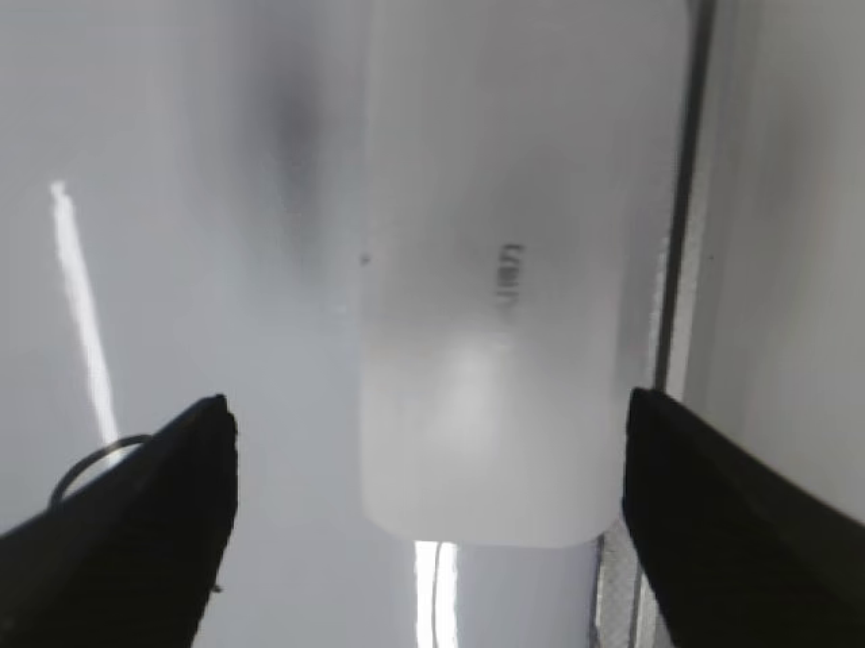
Horizontally speaking, is the eraser at pixel x=514, y=272 right of the tool tip? True or false?
True
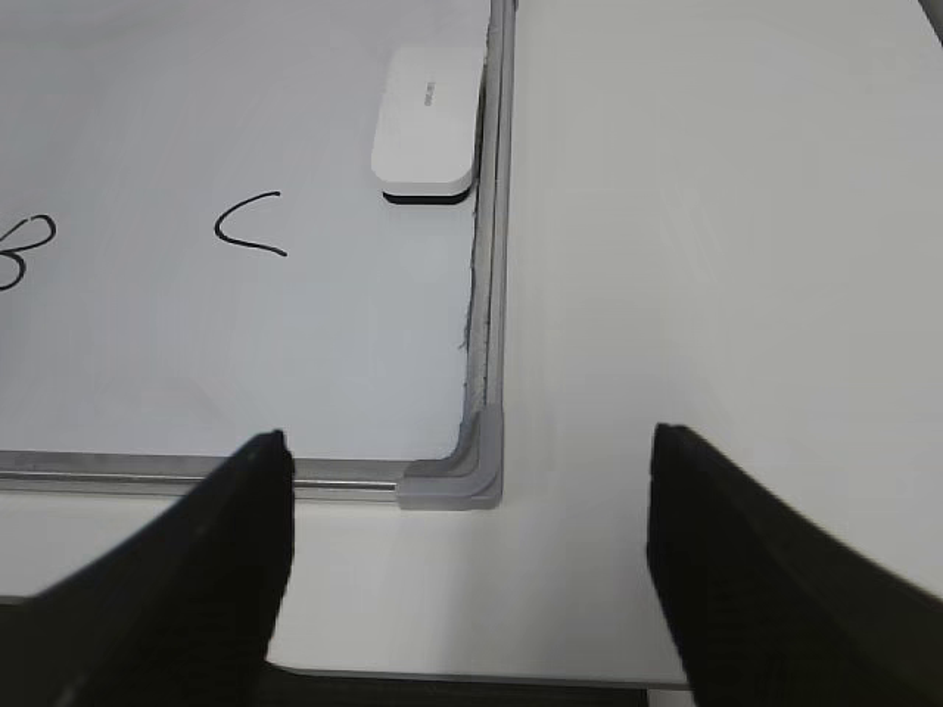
Horizontally speaking, is the board at pixel x=354, y=324 right of the tool tip? True or false?
False
